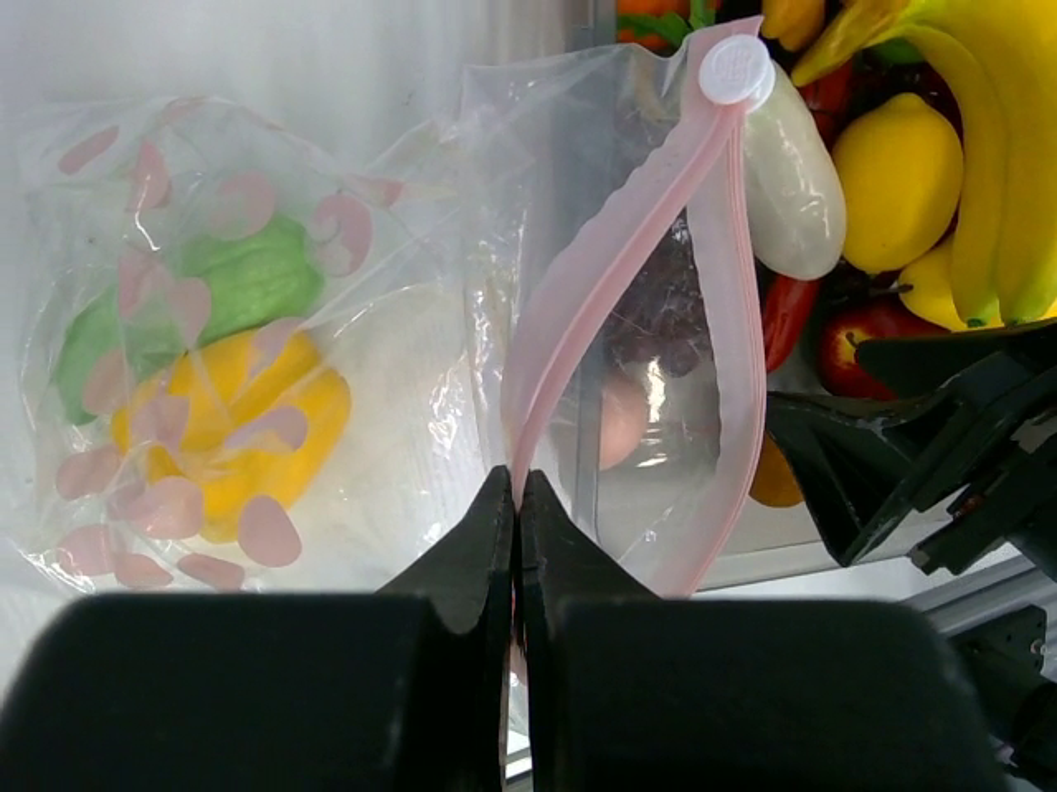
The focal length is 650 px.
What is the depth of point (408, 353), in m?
0.33
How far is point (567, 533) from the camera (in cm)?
10.2
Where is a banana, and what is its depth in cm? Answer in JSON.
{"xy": [993, 50], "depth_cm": 28.2}
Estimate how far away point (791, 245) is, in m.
0.33
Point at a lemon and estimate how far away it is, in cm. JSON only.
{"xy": [897, 157], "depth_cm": 32.2}
